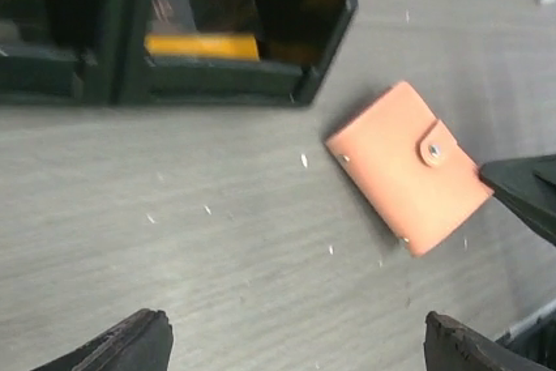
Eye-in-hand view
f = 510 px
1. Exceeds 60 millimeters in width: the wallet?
Yes
